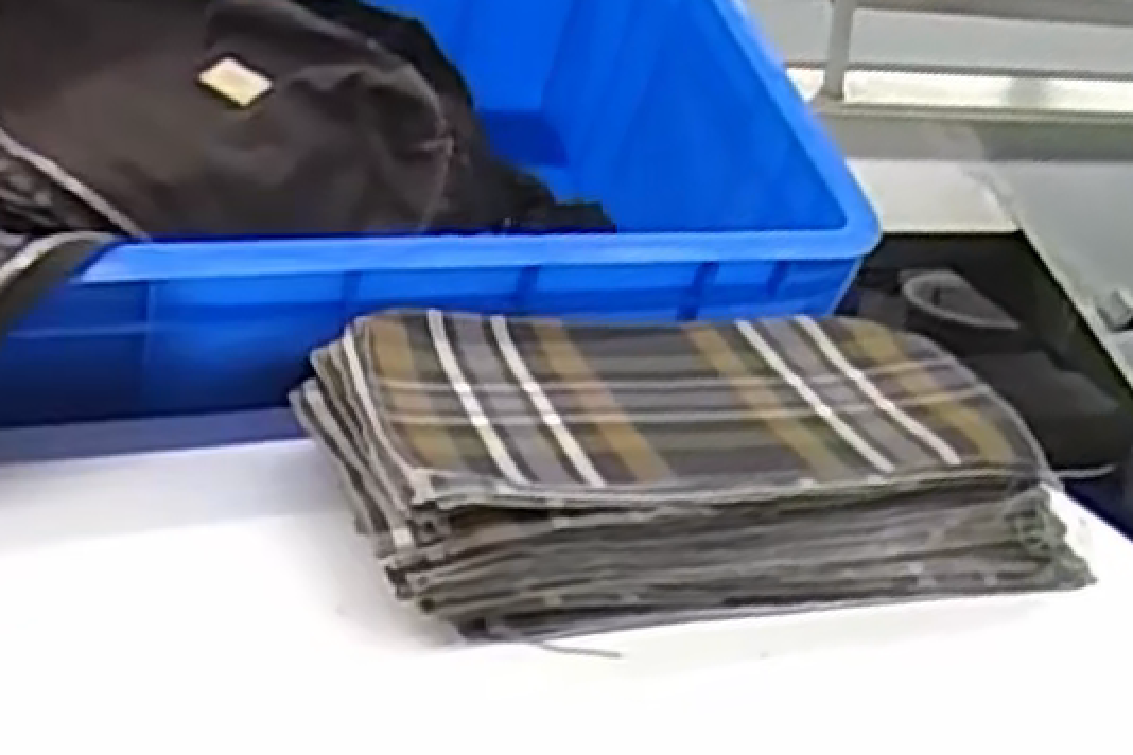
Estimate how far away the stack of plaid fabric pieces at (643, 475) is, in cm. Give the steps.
Opposite edges: (339, 475), (1052, 475)
Real span ≈ 28.2 cm
Apparent span = 1052 − 339 = 713 px
Focal length ≈ 1490 px
Depth = focal length × real span ÷ apparent span = 1490 × 28.2 ÷ 713 = 58.9 cm
